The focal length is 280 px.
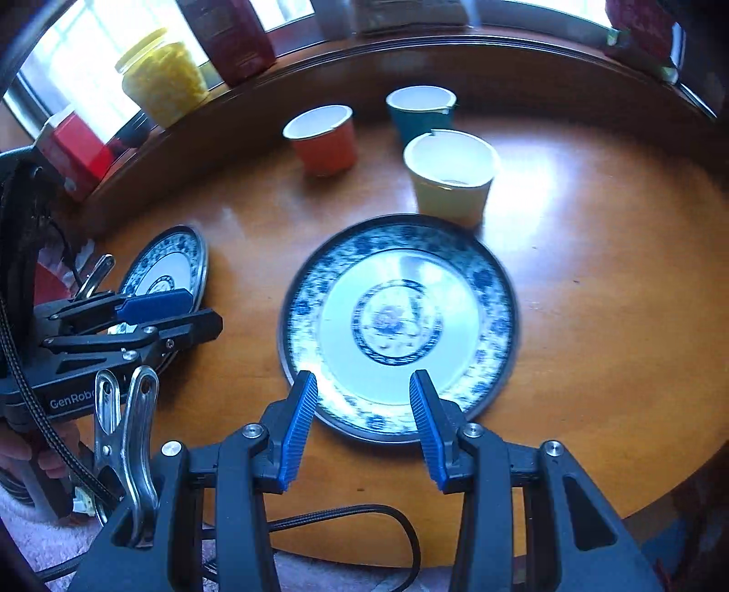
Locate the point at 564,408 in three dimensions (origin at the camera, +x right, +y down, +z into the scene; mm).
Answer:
(120, 63, 130)

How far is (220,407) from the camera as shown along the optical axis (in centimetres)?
18.4

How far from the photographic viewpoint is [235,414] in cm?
17.9

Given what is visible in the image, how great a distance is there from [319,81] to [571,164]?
280 mm

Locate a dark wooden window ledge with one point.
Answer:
[364, 49]

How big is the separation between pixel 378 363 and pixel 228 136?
13.62 inches

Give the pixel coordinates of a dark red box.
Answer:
(227, 36)

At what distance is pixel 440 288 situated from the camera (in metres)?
0.171

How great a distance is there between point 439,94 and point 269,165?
0.672 ft

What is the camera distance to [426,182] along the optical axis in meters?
0.152

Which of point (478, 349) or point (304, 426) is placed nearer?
point (304, 426)

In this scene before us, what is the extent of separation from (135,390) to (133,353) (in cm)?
2.7

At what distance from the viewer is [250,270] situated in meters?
0.226

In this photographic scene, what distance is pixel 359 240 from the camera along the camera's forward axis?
0.635ft

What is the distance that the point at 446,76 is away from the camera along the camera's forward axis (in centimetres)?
22.6

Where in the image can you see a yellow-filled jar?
(164, 82)

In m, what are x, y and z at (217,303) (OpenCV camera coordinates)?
(-0.130, -0.002, 0.222)

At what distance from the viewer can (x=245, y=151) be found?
319 mm

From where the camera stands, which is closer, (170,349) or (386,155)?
(170,349)

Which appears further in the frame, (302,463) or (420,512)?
(302,463)
